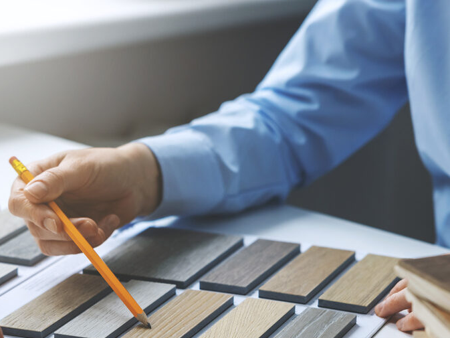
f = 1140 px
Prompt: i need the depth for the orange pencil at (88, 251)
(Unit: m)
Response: About 0.899 m.

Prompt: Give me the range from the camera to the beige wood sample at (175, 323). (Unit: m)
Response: About 0.833 m.

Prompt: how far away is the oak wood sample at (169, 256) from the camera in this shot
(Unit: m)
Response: About 0.959 m.

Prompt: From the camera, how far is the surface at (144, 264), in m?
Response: About 0.943 m.

